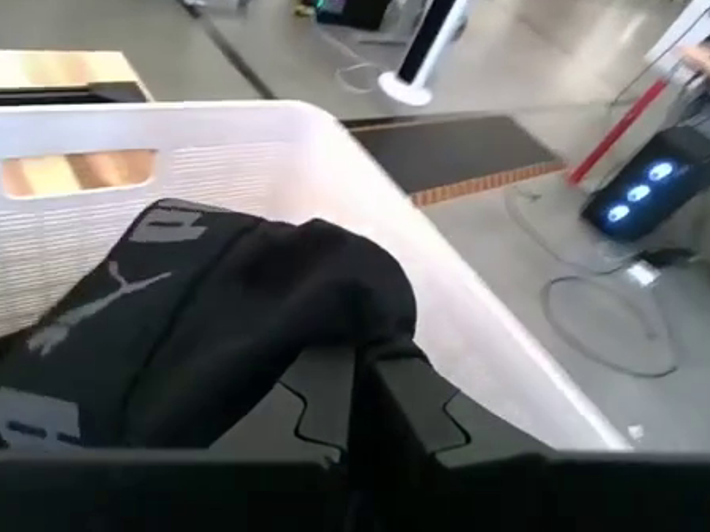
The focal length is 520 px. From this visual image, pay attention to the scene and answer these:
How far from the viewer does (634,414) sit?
1841 mm

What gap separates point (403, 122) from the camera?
2.618m

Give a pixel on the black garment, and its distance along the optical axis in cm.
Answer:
(295, 326), 9.8 cm

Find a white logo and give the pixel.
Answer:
(89, 312)

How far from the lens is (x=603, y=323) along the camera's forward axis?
2.131 m

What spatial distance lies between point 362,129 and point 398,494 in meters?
2.439

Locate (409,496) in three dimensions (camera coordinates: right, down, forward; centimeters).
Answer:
(0.7, 2.9, 6.6)

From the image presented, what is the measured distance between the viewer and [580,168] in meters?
2.856

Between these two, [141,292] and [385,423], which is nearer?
[385,423]

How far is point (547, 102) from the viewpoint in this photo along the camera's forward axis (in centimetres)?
347.8

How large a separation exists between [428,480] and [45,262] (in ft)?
0.992

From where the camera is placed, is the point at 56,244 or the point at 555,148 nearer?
the point at 56,244

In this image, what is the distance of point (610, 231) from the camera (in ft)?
8.691

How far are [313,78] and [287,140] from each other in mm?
2422

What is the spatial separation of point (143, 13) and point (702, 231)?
10.064ft

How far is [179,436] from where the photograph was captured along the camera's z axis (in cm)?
10.0

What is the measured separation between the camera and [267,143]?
0.332 metres

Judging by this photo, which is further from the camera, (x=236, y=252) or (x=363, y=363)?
(x=236, y=252)

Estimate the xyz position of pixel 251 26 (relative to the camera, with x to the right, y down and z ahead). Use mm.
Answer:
(-568, -1305, 2754)
